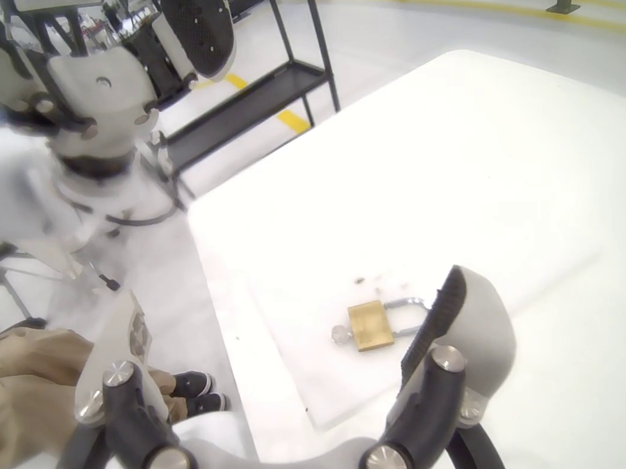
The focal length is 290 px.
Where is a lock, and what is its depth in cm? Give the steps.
Location: (371, 330)
Edge pixels: (373, 300), (384, 346)
Span in the image = sqrt((384 - 373)^2 + (346 - 300)^2) = 47 px
Physical span ≈ 4.7 cm
Depth = focal length * physical span / span in the image = 290 * 4.7 / 47 = 29.0 cm
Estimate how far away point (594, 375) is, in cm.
19.9
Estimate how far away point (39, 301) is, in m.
1.577
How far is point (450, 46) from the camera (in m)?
1.614
